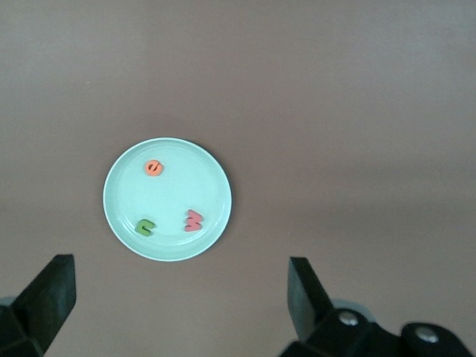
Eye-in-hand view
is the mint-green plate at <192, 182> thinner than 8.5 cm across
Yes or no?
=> no
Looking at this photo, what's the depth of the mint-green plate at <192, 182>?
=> 576 mm.
